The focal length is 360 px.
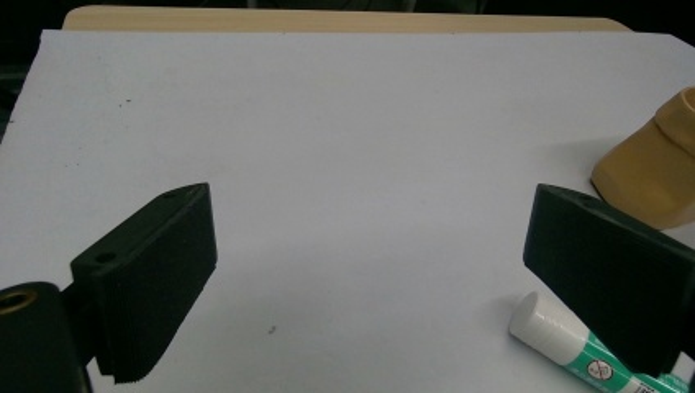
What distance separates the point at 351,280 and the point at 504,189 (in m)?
0.14

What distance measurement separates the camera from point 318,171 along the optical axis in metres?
0.24

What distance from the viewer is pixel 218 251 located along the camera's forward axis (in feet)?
0.63

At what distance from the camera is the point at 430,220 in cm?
23.1

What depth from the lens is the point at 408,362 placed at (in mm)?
171

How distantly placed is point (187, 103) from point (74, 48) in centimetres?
11.7

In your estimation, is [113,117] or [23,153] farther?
[113,117]

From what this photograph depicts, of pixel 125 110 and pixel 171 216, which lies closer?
pixel 171 216

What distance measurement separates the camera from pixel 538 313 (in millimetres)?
173

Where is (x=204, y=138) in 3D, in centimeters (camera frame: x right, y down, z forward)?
(-9.9, -4.0, 24.6)

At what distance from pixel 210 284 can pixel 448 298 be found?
0.415ft

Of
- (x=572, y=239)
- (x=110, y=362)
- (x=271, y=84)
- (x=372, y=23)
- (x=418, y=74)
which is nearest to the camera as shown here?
(x=110, y=362)

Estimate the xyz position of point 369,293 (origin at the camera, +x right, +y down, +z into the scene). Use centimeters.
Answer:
(1.2, 5.2, 19.1)

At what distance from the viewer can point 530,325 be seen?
174 mm

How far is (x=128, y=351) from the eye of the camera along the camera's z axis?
0.06m

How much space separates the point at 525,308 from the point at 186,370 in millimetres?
165

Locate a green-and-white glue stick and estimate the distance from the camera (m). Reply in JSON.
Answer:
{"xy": [576, 344], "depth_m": 0.168}

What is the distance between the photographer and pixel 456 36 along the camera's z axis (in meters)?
0.41
